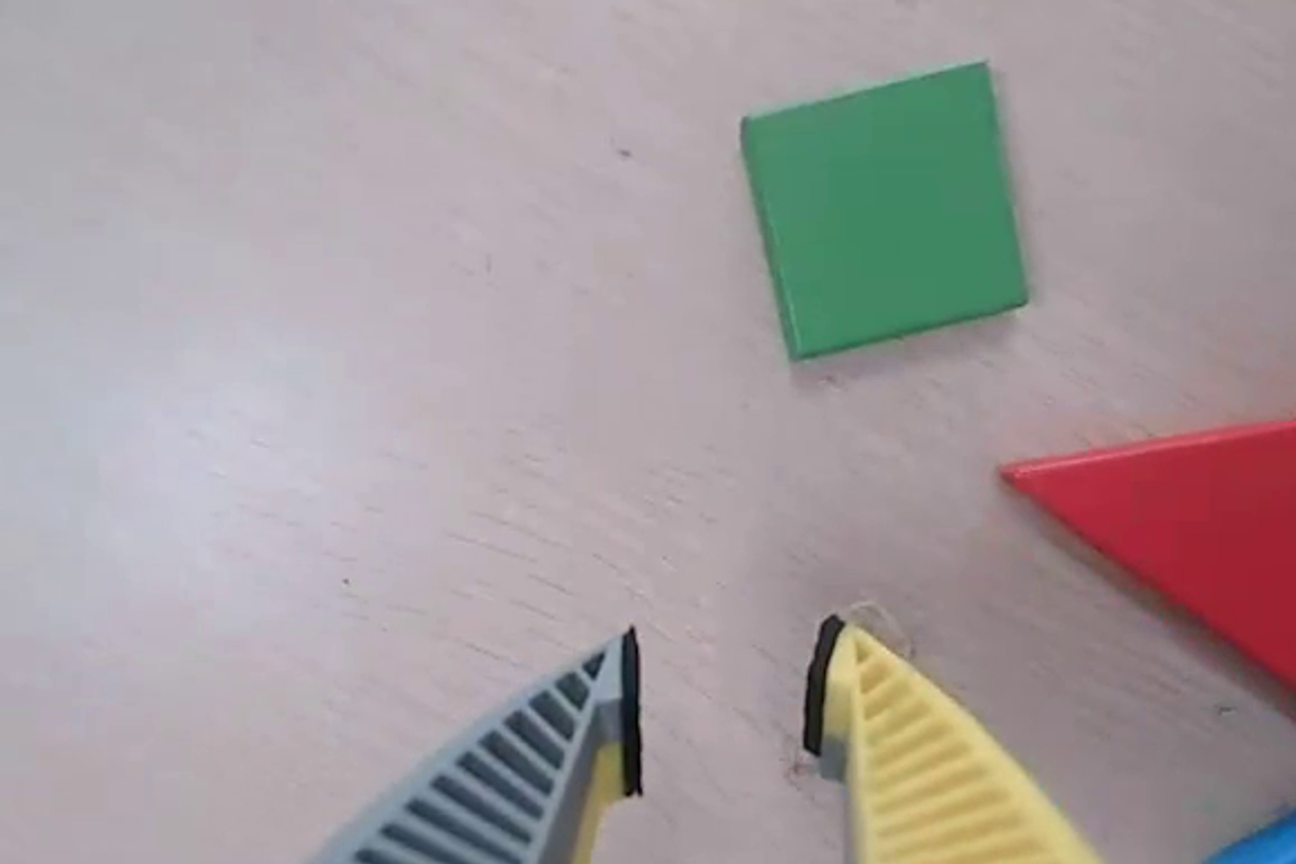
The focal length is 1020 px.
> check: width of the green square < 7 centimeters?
yes
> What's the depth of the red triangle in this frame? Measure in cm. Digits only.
16
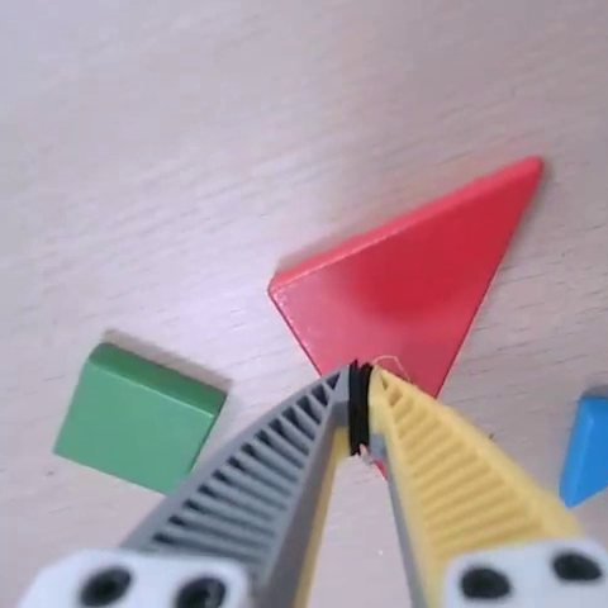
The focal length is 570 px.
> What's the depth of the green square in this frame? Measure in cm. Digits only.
15
